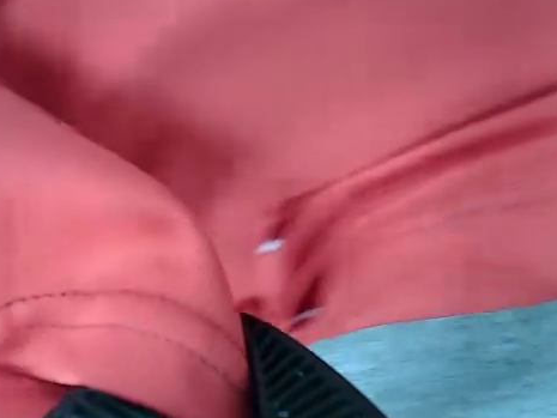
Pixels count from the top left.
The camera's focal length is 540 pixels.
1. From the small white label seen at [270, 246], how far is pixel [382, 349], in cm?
About 7.5 cm apart.
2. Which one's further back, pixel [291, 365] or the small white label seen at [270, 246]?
The farther one is the small white label seen at [270, 246].
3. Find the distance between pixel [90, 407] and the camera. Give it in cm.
Pixel [90, 407] sits about 9.2 cm away.
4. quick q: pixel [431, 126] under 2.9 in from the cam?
No
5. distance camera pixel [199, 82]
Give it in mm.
About 151 mm from the camera.
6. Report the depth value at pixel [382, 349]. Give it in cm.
Close to 22.0 cm.
